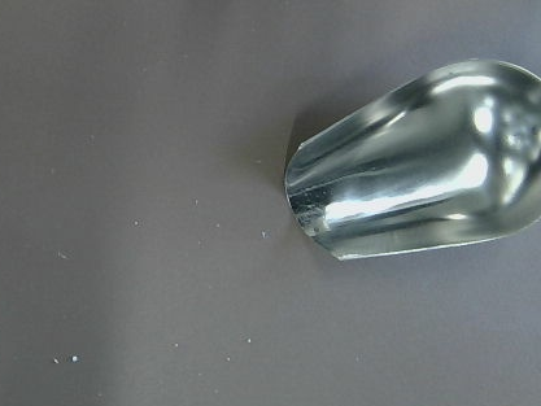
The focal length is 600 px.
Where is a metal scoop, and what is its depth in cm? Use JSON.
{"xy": [430, 164], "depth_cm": 32.9}
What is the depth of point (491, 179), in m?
0.33
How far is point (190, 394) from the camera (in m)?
0.35
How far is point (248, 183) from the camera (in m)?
0.35
